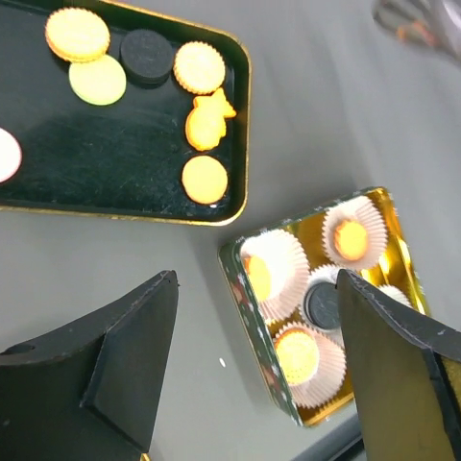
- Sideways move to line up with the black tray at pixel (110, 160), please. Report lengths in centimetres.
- left: 12.4 centimetres
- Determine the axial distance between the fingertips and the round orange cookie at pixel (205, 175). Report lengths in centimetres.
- roughly 17.4 centimetres
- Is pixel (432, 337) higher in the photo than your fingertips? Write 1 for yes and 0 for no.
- 0
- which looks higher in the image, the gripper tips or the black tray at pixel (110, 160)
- the black tray at pixel (110, 160)
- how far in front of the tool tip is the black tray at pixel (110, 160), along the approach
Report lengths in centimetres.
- roughly 16.7 centimetres
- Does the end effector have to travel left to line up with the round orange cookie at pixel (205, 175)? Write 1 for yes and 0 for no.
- 1
